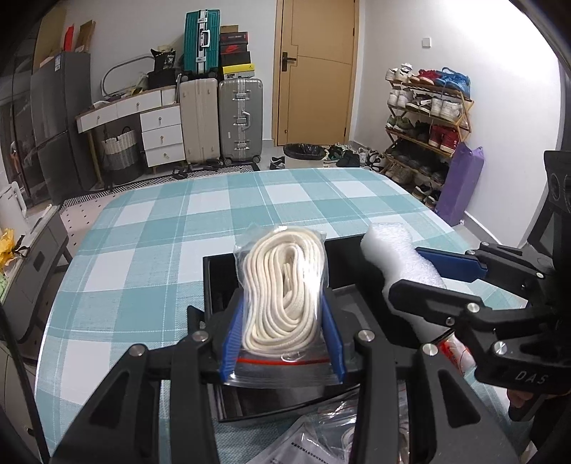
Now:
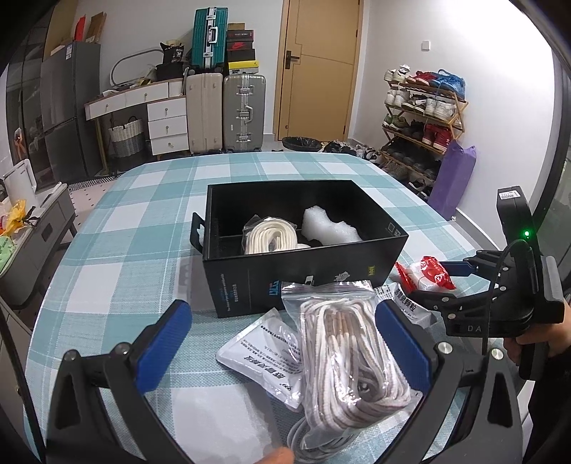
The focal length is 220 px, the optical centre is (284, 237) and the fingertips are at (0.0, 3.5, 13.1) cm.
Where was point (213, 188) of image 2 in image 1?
[211, 260]
